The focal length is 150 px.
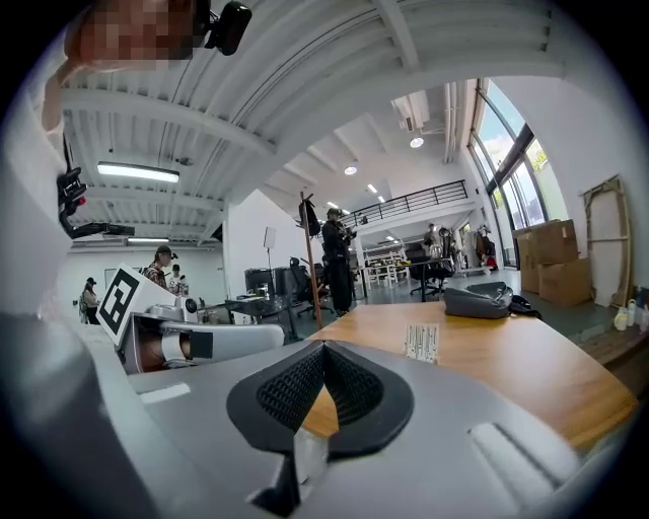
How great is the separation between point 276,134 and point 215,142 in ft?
2.68

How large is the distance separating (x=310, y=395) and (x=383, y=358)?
0.181 feet

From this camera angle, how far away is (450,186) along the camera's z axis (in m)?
4.46

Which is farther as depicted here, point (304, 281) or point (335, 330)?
point (304, 281)

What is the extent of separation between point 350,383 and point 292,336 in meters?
1.95

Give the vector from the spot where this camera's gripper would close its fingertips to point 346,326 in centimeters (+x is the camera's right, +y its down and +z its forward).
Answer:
(12.6, 30.5, 69.7)

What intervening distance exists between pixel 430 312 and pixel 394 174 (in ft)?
20.65

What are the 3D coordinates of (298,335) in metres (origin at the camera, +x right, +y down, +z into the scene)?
(-0.349, 0.978, 1.926)

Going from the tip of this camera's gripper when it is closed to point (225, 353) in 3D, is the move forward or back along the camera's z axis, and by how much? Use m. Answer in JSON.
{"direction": "back", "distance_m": 0.019}

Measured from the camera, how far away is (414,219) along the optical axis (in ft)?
17.31

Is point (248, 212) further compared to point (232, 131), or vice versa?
point (248, 212)

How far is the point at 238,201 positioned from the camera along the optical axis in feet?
8.63

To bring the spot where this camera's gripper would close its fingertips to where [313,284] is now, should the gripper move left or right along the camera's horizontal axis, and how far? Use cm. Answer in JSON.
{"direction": "left", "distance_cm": 7.5}

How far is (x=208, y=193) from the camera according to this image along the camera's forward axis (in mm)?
2429

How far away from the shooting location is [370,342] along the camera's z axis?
577 millimetres

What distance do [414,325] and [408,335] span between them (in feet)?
0.10

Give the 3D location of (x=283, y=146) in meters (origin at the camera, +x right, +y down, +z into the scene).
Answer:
(-0.540, -1.521, 1.689)

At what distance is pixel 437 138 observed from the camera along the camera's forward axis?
147.10 inches

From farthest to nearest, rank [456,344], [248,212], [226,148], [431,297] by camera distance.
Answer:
[248,212] → [431,297] → [226,148] → [456,344]

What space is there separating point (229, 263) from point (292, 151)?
2.19 metres

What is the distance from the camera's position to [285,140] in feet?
5.34

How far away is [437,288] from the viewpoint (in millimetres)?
2587

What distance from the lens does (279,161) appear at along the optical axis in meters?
1.85

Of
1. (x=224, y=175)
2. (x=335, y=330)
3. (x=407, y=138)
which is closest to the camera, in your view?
(x=335, y=330)

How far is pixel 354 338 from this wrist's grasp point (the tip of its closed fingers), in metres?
0.62

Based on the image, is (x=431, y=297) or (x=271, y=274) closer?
(x=431, y=297)

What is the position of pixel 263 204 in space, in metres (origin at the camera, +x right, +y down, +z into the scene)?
(-1.558, -1.472, 3.585)
